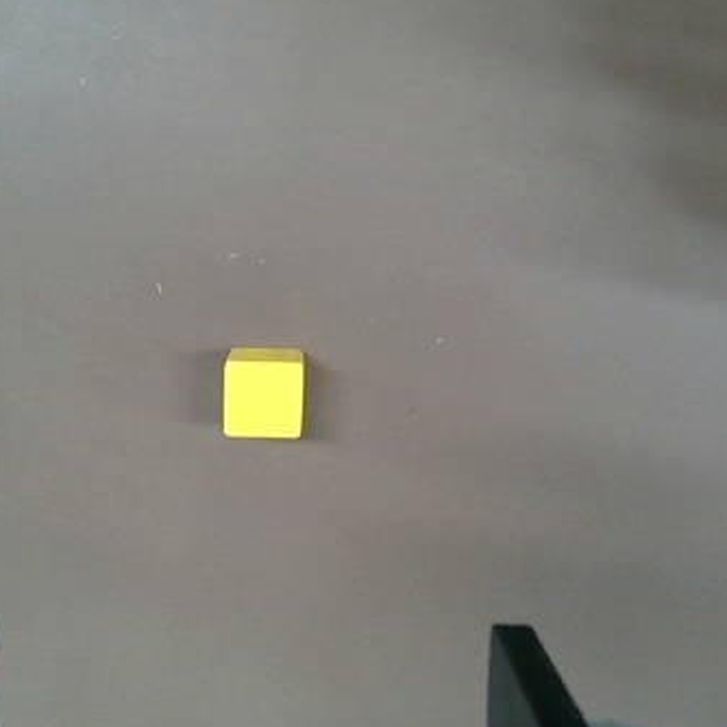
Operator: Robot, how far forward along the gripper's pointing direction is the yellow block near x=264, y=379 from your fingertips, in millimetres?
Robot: 370
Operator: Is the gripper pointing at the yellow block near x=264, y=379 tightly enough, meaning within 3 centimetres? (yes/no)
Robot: yes
